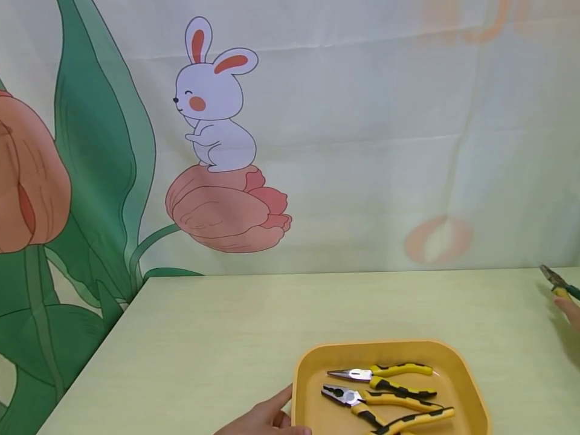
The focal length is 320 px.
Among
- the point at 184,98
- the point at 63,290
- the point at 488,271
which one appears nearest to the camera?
the point at 184,98

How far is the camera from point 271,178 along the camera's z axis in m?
0.573

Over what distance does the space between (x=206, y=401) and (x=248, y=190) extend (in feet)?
1.243

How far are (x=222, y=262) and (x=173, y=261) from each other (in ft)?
0.355

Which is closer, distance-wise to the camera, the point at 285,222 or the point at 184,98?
the point at 184,98

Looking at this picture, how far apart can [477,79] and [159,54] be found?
45.5 cm

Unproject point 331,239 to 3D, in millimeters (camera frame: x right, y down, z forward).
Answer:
(86, 49, 658)

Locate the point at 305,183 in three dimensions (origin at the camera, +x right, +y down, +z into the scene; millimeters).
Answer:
(29, -69, 575)

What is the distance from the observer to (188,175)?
58.5 cm

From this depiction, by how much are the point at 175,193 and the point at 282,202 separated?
0.643 feet

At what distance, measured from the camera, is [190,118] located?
51.5 centimetres

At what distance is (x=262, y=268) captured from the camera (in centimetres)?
73.0

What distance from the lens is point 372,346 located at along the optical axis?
0.496 metres

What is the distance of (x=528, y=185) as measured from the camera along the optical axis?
21.76 inches

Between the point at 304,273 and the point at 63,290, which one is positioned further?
the point at 304,273

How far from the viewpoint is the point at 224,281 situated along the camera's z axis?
2.462ft

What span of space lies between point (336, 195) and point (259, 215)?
15.4 cm

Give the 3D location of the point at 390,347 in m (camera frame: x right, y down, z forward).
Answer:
(0.158, 0.227, 0.498)

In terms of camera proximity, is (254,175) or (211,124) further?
(254,175)

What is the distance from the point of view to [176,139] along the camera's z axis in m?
0.537

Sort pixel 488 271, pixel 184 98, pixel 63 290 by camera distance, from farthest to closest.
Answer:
pixel 488 271, pixel 63 290, pixel 184 98

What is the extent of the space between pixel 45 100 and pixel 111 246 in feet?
1.025

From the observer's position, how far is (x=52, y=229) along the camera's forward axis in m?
0.561
